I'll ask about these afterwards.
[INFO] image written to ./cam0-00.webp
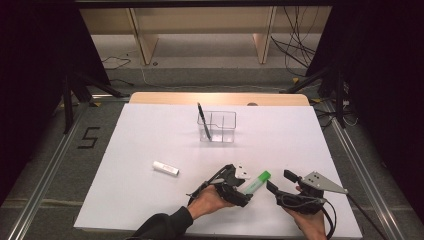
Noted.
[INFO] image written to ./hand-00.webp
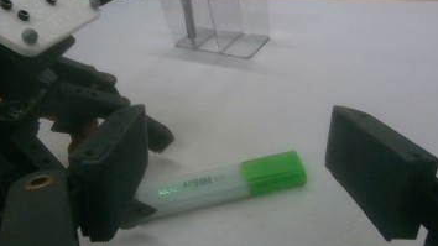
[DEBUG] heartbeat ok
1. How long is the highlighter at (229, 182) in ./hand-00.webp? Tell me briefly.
108 millimeters end to end.
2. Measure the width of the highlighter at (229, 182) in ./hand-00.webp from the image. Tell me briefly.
That'd be about 23 millimeters.
